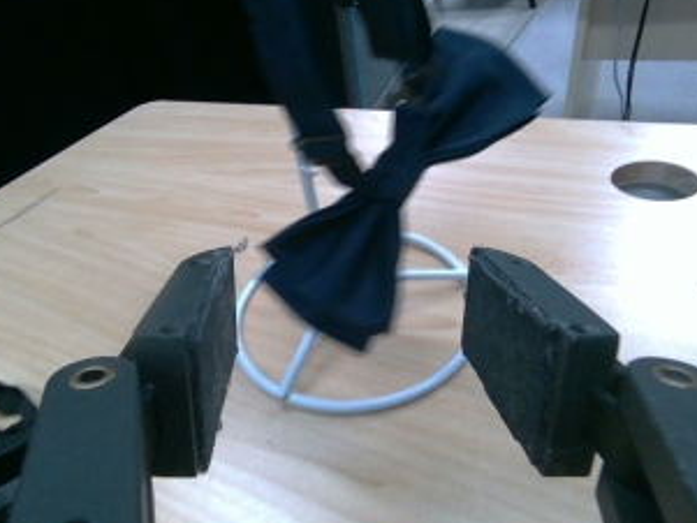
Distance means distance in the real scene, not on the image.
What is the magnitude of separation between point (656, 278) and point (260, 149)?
323 millimetres

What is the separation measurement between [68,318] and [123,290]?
3.7 centimetres

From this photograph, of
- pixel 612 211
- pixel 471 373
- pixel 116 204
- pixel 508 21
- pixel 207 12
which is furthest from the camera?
pixel 508 21

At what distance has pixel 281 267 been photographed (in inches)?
6.24

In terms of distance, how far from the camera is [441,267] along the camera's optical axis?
297mm

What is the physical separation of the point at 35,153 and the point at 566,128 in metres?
1.089

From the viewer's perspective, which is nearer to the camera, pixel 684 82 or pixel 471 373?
pixel 471 373

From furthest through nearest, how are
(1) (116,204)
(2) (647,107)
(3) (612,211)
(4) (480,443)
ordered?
(2) (647,107), (1) (116,204), (3) (612,211), (4) (480,443)

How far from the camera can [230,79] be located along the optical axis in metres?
1.351

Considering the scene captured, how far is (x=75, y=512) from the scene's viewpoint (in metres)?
0.045

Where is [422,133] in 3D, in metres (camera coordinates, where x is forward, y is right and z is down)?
(0.166, 0.024, -0.042)

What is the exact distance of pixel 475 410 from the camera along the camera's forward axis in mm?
222

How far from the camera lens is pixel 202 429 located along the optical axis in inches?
2.86

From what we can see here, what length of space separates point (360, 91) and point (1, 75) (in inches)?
38.44

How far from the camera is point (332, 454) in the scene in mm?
214

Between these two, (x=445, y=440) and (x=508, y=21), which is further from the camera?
(x=508, y=21)

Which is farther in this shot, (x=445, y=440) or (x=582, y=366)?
(x=445, y=440)

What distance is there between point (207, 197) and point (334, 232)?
0.269 meters

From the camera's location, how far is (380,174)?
0.158m

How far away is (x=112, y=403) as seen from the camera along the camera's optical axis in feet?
0.196

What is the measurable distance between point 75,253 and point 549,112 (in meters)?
1.767

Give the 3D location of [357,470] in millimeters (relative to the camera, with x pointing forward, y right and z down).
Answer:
(207, 3, 86)

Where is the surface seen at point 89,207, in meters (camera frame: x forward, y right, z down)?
(0.417, -0.224, -0.047)
